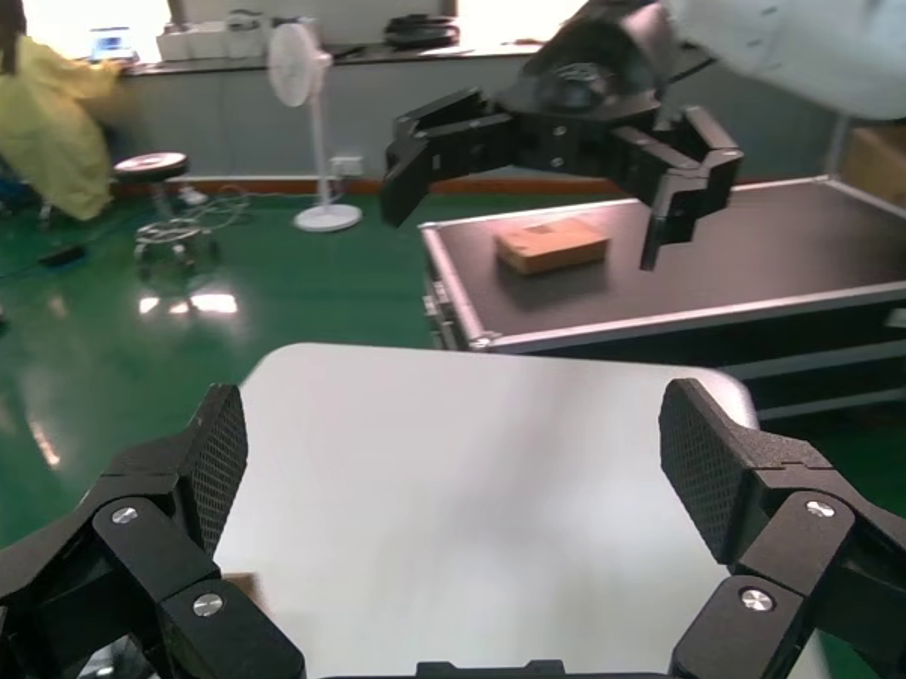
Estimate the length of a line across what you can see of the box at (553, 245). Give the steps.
Physical size ≈ 27.6 cm
Opposite edges: (499, 255), (606, 237)
Size in pixels = sqrt((606 - 499)^2 + (255 - 237)^2) = 109 px
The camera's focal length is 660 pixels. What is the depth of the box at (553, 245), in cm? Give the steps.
Distance = focal length * physical size / size in pixels = 660 * 27.6 / 109 = 167.1 cm
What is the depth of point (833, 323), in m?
1.458
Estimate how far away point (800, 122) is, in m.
3.188
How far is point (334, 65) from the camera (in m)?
3.478
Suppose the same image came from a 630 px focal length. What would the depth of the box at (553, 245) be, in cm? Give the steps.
Distance = focal length * physical size / size in pixels = 630 * 27.6 / 109 = 159.5 cm
